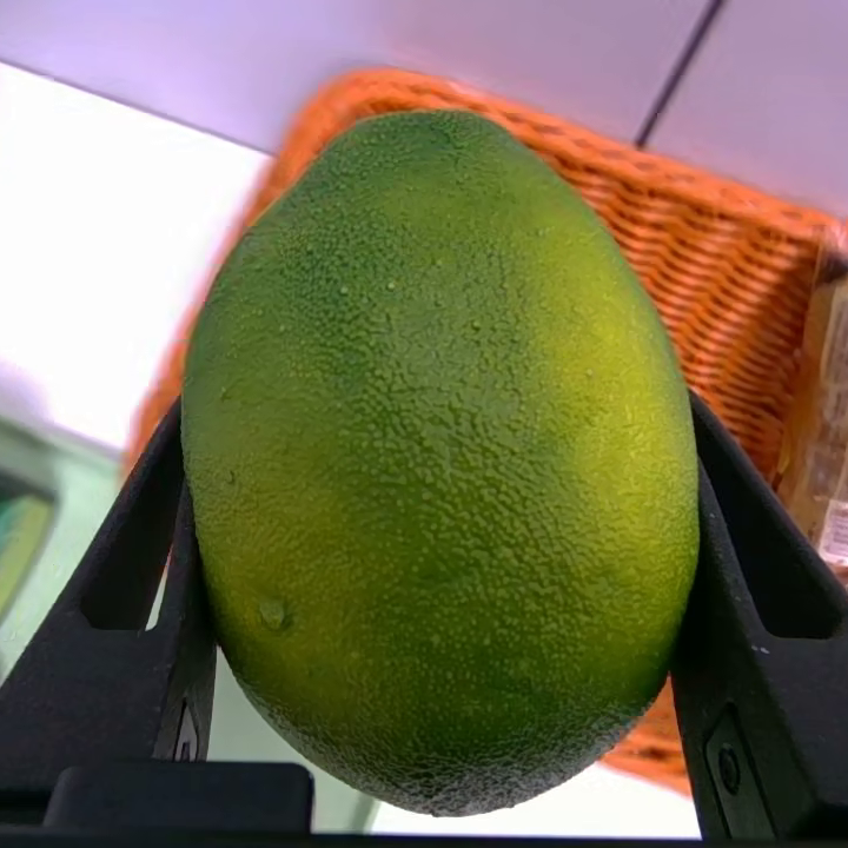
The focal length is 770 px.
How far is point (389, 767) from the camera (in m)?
0.09
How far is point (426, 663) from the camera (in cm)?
8.1
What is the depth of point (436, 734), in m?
0.08
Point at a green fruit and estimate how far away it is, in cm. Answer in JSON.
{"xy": [442, 443], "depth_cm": 7.9}
